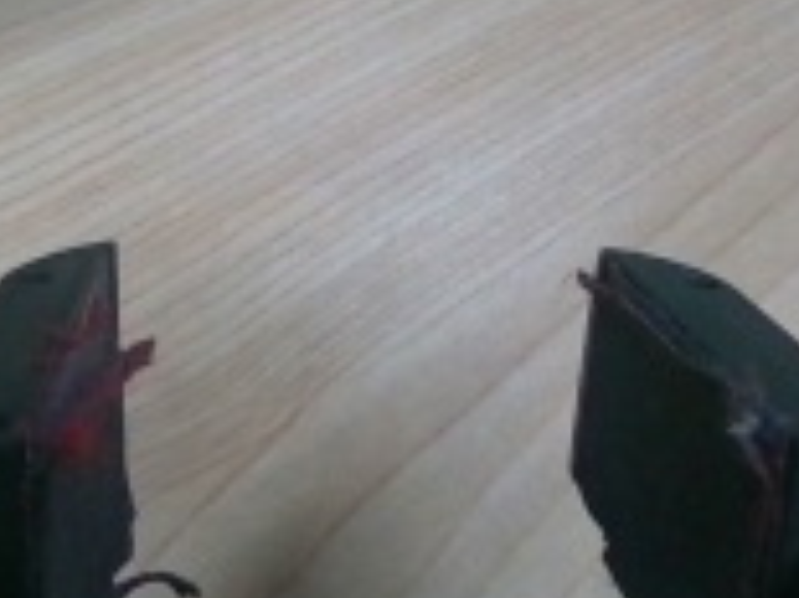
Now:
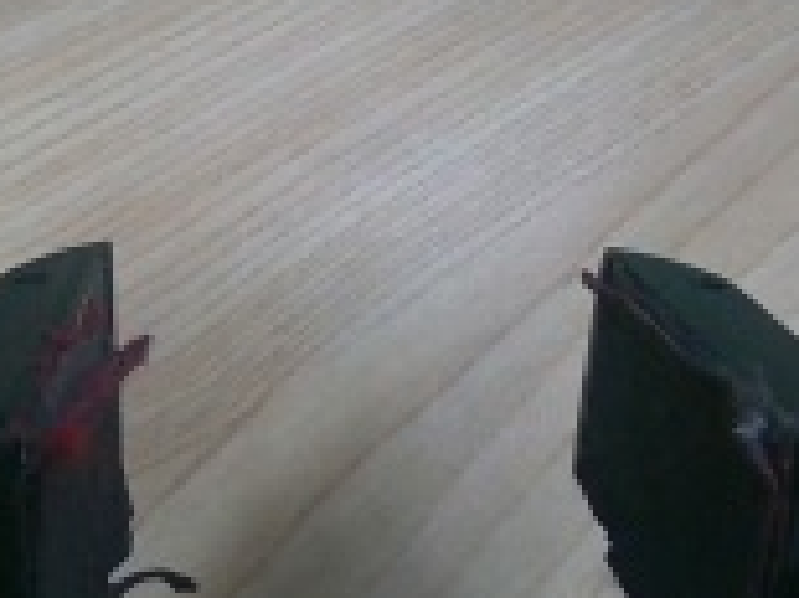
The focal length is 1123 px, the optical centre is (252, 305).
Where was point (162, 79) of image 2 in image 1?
[194, 103]
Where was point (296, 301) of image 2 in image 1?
[326, 321]
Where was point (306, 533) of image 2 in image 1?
[337, 546]
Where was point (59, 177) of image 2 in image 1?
[95, 197]
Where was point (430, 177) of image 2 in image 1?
[455, 203]
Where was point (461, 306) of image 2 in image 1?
[485, 328]
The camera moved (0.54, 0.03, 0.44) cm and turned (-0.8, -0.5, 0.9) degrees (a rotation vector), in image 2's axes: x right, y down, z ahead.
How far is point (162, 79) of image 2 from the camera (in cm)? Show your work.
In image 1: (194, 103)
Lens distortion: small
Without the rotation = (194, 103) rotated by (0.8, 0.5, -0.9) degrees = (200, 88)
Parallax in x = 200 - 162 = 38 px
Pixels from centre = 200 - 252 = -52 px
Depth = (focal length × move right - pixels from centre × move ahead) / parallax = (1123 × 0.54 - (-52) × 0.44) / 38 = (606.42 - (-22.88)) / 38 = 629.3 / 38 = 16.6 cm
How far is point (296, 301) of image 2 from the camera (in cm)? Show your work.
In image 1: (326, 321)
Lens distortion: small
Without the rotation = (326, 321) rotated by (0.8, 0.5, -0.9) degrees = (336, 304)
Parallax in x = 336 - 296 = 40 px
Pixels from centre = 336 - 252 = 84 px
Depth = (focal length × move right - pixels from centre × move ahead) / parallax = (1123 × 0.54 - 84 × 0.44) / 40 = (606.42 - 36.96) / 40 = 569.46 / 40 = 14.2 cm
